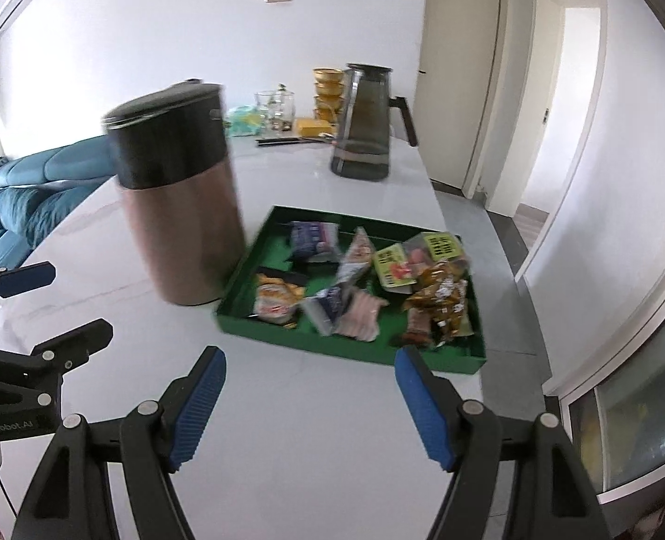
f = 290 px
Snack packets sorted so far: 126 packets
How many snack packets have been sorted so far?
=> So far, 126 packets have been sorted.
Give an estimate of the distance between the canister at <179, 194> and the point at <365, 124>. Use inches.
=> 16.7 inches.
closer one? the point at <365, 124> / pixel <93, 297>
=> Pixel <93, 297>.
How distant is pixel <503, 389> from pixel <330, 264>? Use inches.
=> 45.5 inches.
does the canister at <179, 194> exceed 14 inches in distance from the camera
=> No.
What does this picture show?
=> It shows a robot's dark grippers with blue pads reaching over a white table that holds a green tray of wrapped snacks, a pinkish container with a black top and a tinted pitcher.
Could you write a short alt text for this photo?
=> Robot grippers facing a green tray of wrapped snacks on a white table.
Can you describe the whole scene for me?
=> A white table with faint marble-like veining holds a green tray of small packaged items, with a pink and black container to its left and a dark tinted pitcher behind it. Black gripper fingers with blue pads reach in from the bottom of the view. Further back there are glasses, stacked gold-coloured containers, blue cushioned seating on the left and a doorway on the right.
